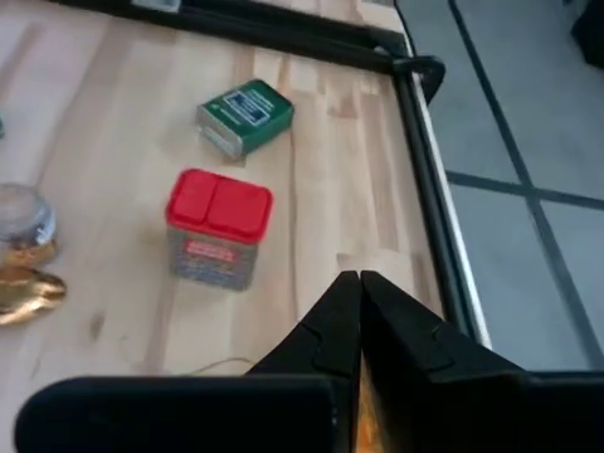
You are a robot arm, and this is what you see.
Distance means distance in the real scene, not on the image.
Q: how far away is point (340,54) from point (436,118)
A: 1.611 metres
Q: Distance from camera to point (477,337): does it exceed 0.46 metres? (yes/no)
A: no
Q: distance from camera to point (340,54)?
A: 0.527 metres
Q: Tell me the distance between point (477,337) and point (238,40).
A: 0.430 metres
Q: How much distance separates the camera from point (16,403)?
A: 0.260 metres
